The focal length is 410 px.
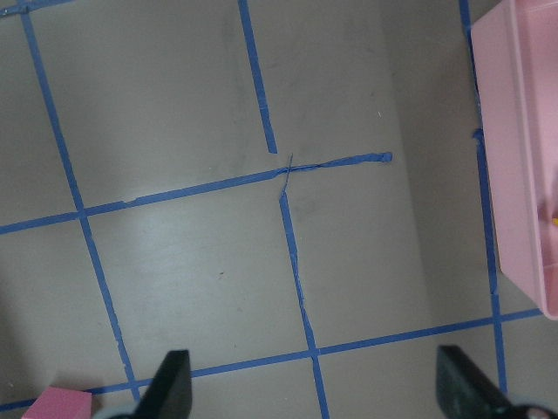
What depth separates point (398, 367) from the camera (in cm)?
52.4

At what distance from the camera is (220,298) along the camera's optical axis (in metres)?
0.509

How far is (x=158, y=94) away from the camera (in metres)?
0.461

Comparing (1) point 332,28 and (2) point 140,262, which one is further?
(2) point 140,262

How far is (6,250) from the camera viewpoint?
50.1 cm

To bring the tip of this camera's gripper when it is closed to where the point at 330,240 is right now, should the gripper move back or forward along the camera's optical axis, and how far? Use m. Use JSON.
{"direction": "forward", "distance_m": 0.332}

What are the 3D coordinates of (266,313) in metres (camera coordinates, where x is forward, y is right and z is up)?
(0.512, -0.017, -0.130)

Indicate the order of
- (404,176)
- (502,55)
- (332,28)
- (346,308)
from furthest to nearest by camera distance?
(346,308) → (404,176) → (332,28) → (502,55)

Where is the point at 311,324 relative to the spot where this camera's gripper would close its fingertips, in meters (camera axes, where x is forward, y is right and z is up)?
(0.353, 0.028, -0.086)

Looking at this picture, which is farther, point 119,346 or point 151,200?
point 119,346

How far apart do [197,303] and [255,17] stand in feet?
1.127

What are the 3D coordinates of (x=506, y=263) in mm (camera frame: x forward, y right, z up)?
(470, 264, -61)

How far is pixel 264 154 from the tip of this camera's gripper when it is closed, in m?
0.338

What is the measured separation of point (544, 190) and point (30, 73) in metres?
0.610

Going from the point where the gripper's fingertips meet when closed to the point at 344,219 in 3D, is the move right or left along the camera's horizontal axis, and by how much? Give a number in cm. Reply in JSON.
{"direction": "right", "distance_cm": 6.5}

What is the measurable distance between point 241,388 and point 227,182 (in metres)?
0.273

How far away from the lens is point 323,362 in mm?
524

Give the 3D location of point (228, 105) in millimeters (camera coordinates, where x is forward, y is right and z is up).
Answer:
(463, -59, 121)

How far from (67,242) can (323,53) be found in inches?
14.90

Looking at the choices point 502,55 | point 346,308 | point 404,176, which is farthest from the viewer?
point 346,308

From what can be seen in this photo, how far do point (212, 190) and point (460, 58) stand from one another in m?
0.318

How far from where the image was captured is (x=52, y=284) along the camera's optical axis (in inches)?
20.02

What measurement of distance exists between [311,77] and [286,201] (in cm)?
14.4

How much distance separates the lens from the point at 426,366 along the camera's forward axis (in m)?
0.522

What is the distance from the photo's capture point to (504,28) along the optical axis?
14.38 inches

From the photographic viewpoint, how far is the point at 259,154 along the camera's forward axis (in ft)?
1.553

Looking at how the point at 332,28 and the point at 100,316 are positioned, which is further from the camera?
the point at 100,316
